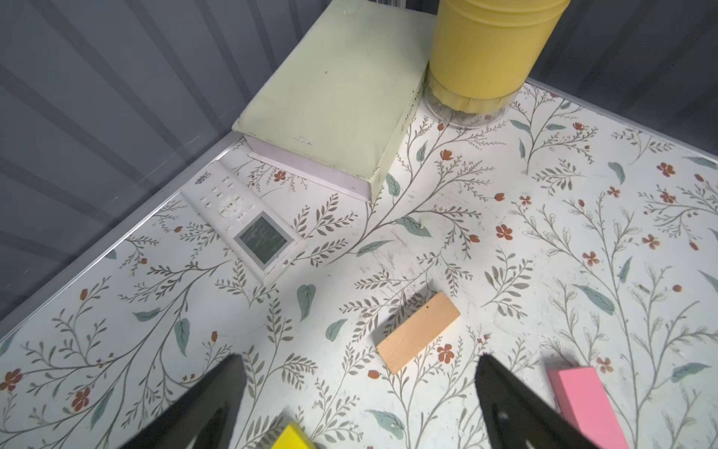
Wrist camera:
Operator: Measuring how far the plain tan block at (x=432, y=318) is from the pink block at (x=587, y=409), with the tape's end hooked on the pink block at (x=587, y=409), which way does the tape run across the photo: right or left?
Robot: left
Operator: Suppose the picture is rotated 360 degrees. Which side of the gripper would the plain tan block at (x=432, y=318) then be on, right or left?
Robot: right
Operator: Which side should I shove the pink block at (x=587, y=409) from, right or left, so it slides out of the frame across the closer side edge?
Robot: left
